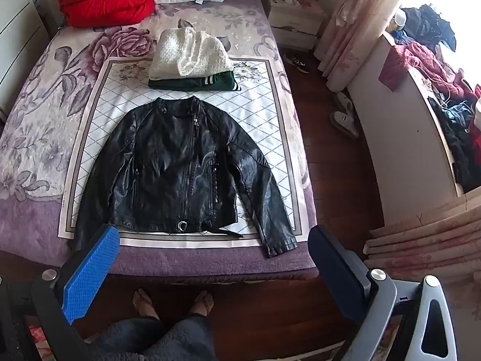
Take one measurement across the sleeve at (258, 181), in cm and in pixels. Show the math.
Physical size ~ 12.8 cm
Opposite edges: (237, 190), (273, 175)
Size in the image = sqrt((273 - 237)**2 + (190 - 175)**2) = 39 px
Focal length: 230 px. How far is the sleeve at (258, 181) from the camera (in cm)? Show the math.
Depth = focal length * physical size / size in the image = 230 * 12.8 / 39 = 75.5 cm
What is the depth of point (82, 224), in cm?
61.4
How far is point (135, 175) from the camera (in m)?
0.705
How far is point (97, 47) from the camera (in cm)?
99.5
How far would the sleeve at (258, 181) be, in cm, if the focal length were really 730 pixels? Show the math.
Depth = focal length * physical size / size in the image = 730 * 12.8 / 39 = 239.6 cm
